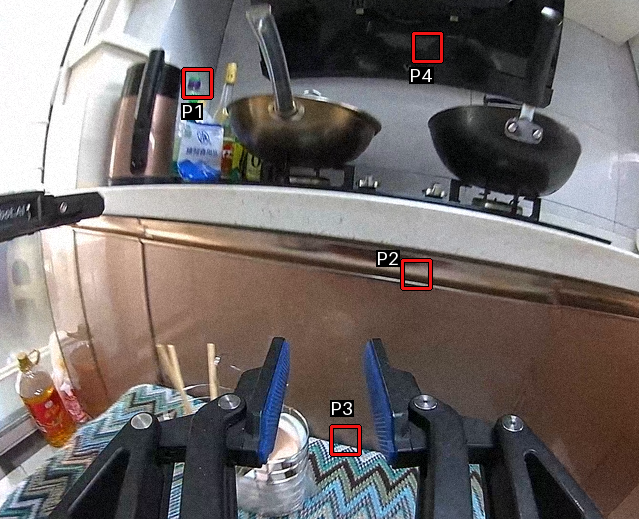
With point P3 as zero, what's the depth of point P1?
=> Approx. 22.8 centimeters
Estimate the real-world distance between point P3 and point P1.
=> Approx. 80.7 centimeters
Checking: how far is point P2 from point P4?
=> Approx. 70.9 centimeters
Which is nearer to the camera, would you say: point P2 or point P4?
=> Point P2
